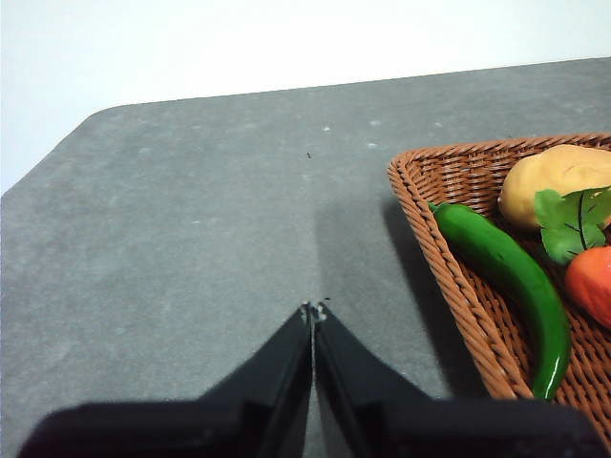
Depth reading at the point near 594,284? 24.0cm
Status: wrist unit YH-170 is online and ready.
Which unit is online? The unit that is online is YH-170.
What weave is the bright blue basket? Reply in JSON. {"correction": "The basket is brown, not blue.", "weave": "wicker-style"}
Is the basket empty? No, it has items in it
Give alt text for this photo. A brown woven basket of produce sits on a grey surface, with a dark gripper in the foreground.
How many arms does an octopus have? Eight arms
